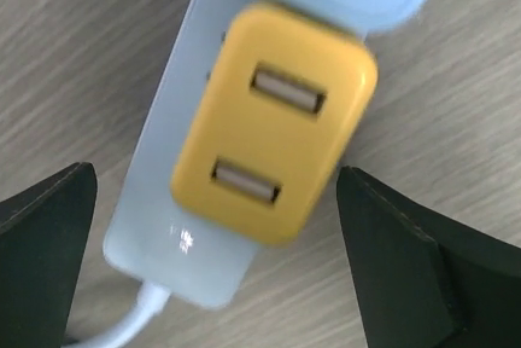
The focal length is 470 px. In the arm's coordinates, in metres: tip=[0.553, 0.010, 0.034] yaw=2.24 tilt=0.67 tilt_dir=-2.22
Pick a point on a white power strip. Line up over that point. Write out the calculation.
White power strip: at (157, 243)
Spot straight below the gripper: (221, 166)
Offset right in the image: about -0.013 m
Offset up in the image: about -0.014 m
Image right, in the arm's axes = (cos(yaw), sin(yaw)) = (cos(2.24), sin(2.24)) = (-0.620, 0.784)
Image up, in the arm's axes = (-sin(yaw), cos(yaw)) = (-0.784, -0.620)
Move = offset right * image right + offset up * image up = -0.013 * (-0.620, 0.784) + (-0.014) * (-0.784, -0.620) = (0.019, -0.002) m
Target = tip + move = (0.553, 0.010) + (0.019, -0.002) = (0.572, 0.008) m
Length of the move = sqrt(0.019^2 + (-0.002)^2) = 0.019 m
Lined up already (within 0.02 m)? 0.019 < 0.02, so yes
